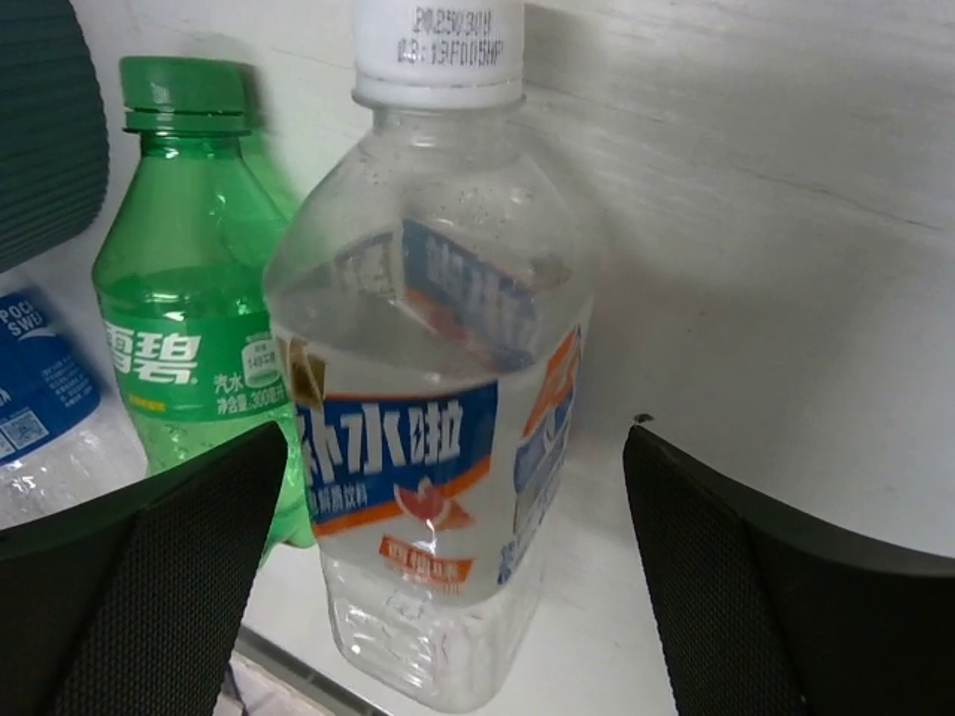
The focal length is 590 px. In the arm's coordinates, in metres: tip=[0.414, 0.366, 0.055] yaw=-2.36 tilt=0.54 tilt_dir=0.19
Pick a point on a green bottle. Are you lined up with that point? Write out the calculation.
Green bottle: pixel (197, 230)
Where the gripper would land: (453, 431)
Error right in the image ≈ -0.079 m
Error up in the image ≈ 0.039 m
Image right, in the arm's axes = (cos(yaw), sin(yaw)) = (cos(-2.36), sin(-2.36)) = (-0.710, -0.704)
Image up, in the arm's axes = (-sin(yaw), cos(yaw)) = (0.704, -0.710)
Move = error right × image right + error up × image up = -0.079 × (-0.710, -0.704) + 0.039 × (0.704, -0.710) = (0.084, 0.028) m
Goal = tip + move = (0.414, 0.366) + (0.084, 0.028) = (0.498, 0.394) m
Length of the move = √(0.084² + 0.028²) = 0.089 m
Lined up (within 0.02 m)? 0.089 ≥ 0.02, so no
